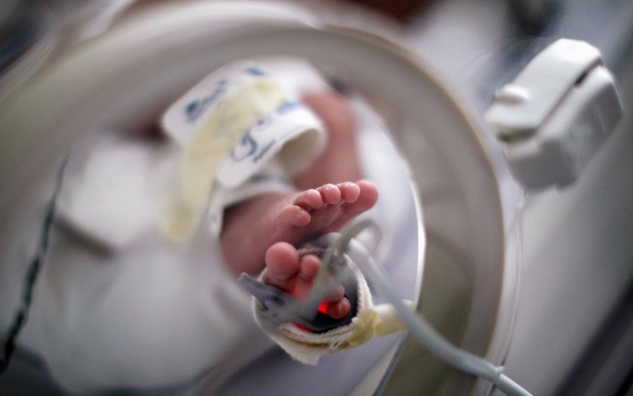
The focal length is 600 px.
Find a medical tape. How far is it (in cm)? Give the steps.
Pixel: (218, 149)
Endpoints: (167, 232), (264, 77)
Size in pixels = sqrt((264 - 167)^2 + (232 - 77)^2) = 183 px
True size: about 7.0 cm
Distance = focal length * true size / size in pixels = 600 * 7.0 / 183 = 23.0 cm
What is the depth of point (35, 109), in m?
0.133
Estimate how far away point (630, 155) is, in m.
0.231
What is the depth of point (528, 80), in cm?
17.6
